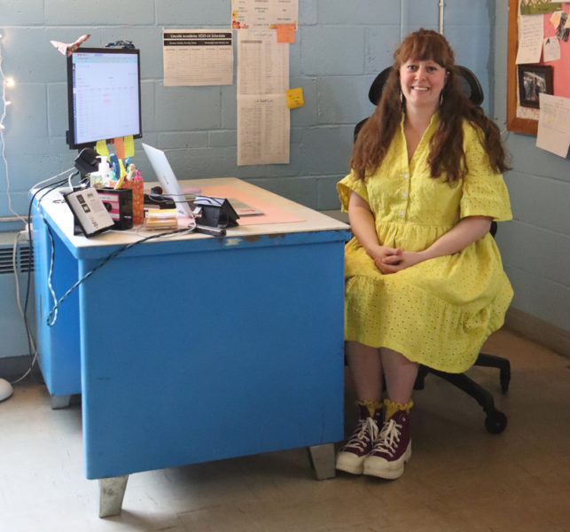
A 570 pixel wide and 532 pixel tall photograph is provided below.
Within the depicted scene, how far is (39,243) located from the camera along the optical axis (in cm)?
284

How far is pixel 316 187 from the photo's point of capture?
3.57m

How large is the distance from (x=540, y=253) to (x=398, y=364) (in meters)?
1.34

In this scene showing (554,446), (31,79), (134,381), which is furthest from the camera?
(31,79)

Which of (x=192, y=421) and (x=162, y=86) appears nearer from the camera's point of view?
(x=192, y=421)

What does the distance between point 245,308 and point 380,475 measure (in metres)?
0.62

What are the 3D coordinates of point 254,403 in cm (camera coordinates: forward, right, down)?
(231, -8, 37)

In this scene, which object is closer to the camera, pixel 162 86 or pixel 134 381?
pixel 134 381

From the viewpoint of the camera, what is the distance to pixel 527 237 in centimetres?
361

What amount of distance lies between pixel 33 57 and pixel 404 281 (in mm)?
1610

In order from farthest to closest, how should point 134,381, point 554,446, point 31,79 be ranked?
1. point 31,79
2. point 554,446
3. point 134,381

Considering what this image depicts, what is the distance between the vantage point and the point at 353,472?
2.42 m

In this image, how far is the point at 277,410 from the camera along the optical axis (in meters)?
2.34

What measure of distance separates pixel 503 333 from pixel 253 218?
5.67 ft

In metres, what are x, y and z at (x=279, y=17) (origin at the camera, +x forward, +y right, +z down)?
(3.35, -0.02, -0.98)

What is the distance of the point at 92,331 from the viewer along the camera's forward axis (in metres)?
2.11

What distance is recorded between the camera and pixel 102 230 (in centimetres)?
216

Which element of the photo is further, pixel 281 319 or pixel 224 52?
pixel 224 52

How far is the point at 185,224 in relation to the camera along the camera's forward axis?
2285 mm

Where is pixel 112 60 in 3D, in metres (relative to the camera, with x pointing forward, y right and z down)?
(2.83, -0.57, -0.68)

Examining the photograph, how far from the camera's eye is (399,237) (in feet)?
8.48

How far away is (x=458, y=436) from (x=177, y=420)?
963 mm

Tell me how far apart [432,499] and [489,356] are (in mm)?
877
